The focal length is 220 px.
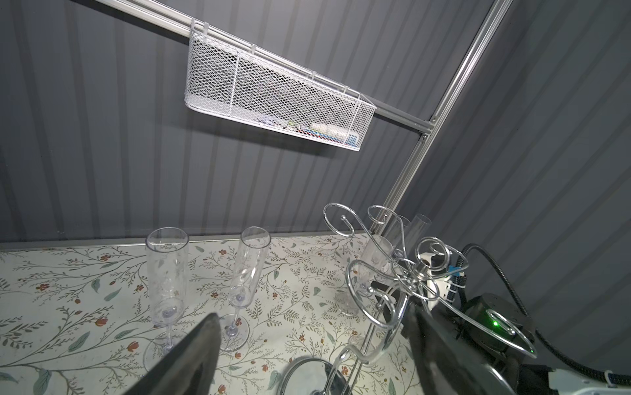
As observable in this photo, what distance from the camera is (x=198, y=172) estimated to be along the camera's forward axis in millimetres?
553

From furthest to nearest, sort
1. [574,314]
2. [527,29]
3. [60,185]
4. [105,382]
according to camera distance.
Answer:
[527,29] > [574,314] > [60,185] > [105,382]

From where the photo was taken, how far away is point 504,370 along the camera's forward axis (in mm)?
304

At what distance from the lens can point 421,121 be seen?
768mm

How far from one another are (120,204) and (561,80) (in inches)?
43.66

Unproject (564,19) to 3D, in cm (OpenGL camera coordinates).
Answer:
(62.4, 42.0, -55.4)

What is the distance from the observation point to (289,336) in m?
0.481

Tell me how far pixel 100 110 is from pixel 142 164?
0.115 meters

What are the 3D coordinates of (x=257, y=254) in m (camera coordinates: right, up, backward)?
(-0.086, -0.078, -0.327)

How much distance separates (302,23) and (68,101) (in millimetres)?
459

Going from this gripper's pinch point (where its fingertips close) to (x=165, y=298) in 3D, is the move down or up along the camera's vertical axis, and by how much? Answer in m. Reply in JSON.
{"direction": "down", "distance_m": 0.079}

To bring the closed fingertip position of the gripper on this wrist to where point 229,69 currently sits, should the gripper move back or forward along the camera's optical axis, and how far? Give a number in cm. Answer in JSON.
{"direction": "forward", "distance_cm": 26.3}

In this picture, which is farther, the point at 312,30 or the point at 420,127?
the point at 420,127

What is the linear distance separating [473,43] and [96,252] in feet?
3.787

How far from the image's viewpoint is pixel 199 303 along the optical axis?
0.470m

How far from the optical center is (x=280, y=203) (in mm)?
719

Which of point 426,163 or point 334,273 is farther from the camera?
point 426,163

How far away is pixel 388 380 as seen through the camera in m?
0.477

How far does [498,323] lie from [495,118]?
1.975 ft

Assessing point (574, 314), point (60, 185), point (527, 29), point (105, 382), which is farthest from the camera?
point (527, 29)

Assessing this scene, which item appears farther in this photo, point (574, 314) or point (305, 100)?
point (574, 314)

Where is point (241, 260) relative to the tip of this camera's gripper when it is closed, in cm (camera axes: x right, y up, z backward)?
(-11.3, -3.8, -24.1)

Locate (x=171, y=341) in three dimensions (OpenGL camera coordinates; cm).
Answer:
(-26.1, -24.2, -39.8)

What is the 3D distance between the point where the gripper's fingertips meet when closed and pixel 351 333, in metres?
0.521

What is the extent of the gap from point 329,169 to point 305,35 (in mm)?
353

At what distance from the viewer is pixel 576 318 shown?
1.683ft

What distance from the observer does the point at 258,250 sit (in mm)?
321
